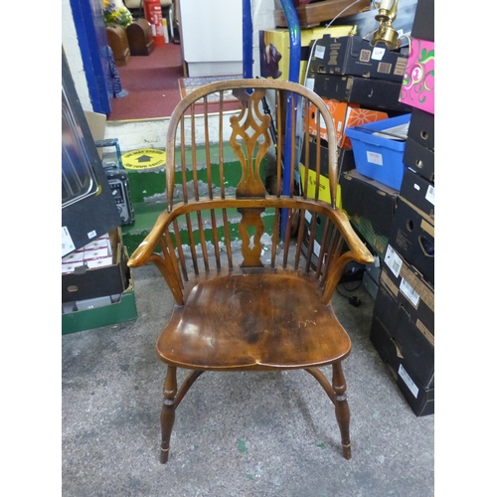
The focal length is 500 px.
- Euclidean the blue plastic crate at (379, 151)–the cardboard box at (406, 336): 0.60 meters
